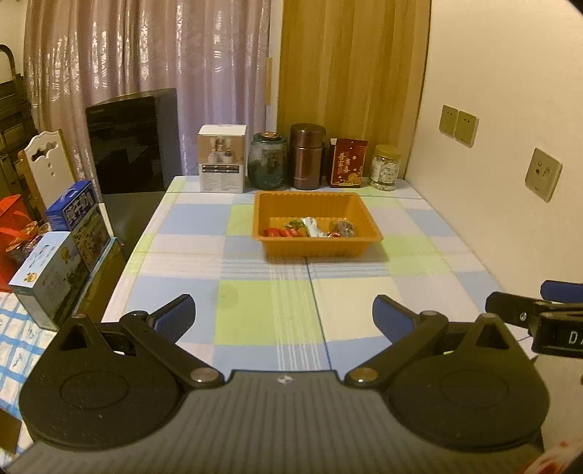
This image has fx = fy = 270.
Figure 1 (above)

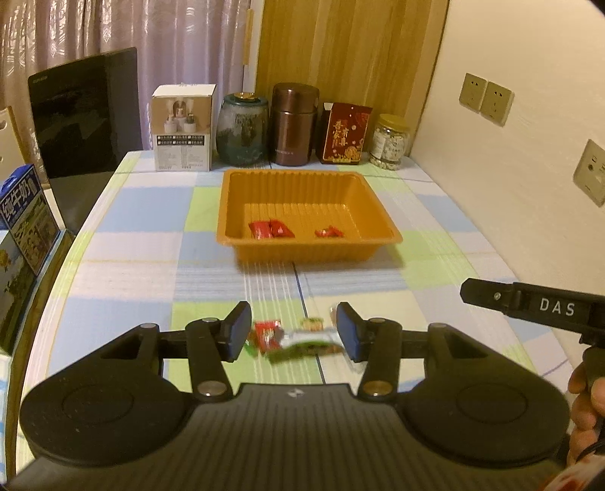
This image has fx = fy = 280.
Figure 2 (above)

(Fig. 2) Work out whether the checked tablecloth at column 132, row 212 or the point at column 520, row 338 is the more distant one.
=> checked tablecloth at column 132, row 212
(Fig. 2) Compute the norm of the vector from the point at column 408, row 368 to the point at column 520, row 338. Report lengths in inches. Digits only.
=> 9.7
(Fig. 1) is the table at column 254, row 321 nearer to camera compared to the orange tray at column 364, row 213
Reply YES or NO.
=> YES
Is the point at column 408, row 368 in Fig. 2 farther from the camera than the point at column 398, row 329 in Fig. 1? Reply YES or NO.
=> YES
